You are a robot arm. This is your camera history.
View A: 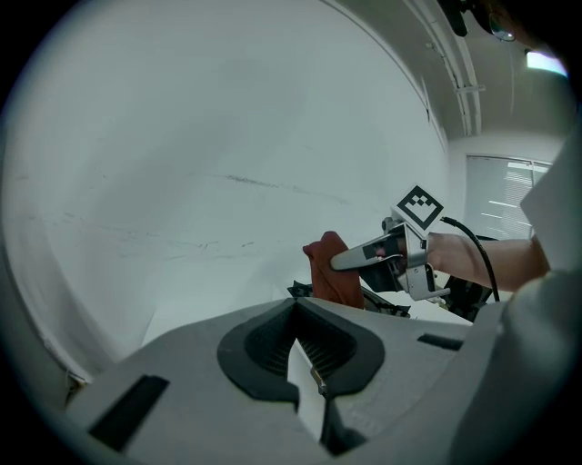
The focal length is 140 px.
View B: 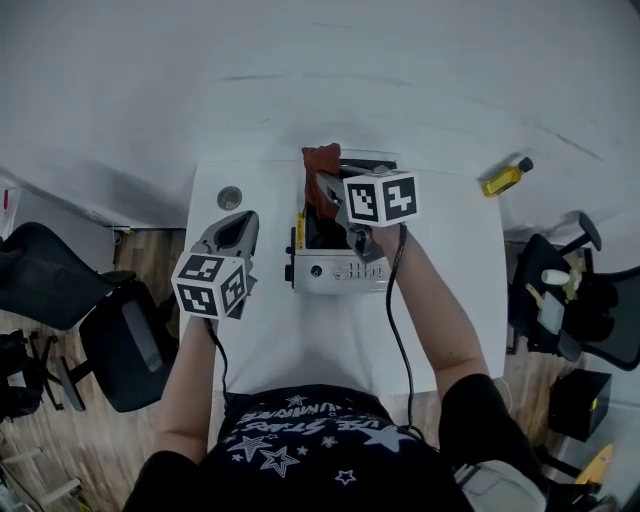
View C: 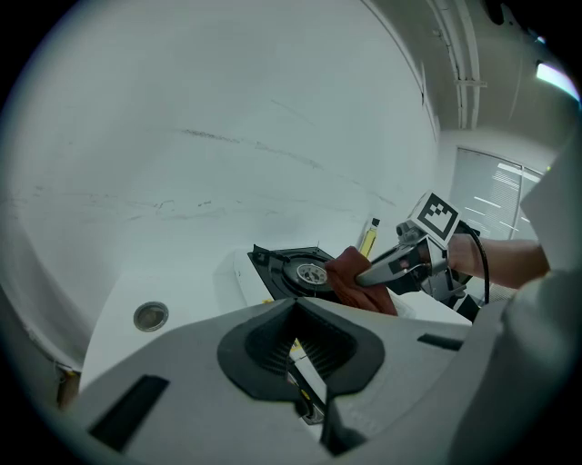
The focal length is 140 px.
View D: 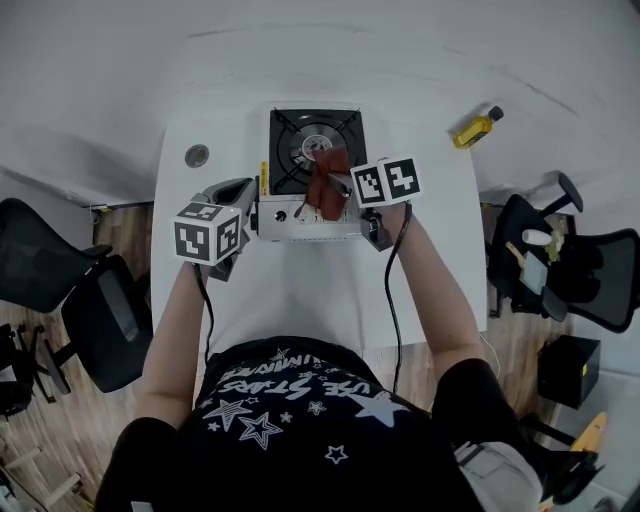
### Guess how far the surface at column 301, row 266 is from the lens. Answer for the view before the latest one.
292 millimetres.

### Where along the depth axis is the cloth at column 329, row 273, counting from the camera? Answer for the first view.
219 millimetres.

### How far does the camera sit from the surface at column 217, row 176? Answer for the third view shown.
244 millimetres.

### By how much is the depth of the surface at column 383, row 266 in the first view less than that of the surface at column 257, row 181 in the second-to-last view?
87 millimetres.

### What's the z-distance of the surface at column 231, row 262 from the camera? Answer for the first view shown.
284 millimetres.

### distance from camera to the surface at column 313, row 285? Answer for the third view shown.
236 millimetres.

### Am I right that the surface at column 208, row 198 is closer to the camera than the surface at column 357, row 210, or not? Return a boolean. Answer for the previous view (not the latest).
True

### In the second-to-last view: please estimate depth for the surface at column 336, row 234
508 millimetres.

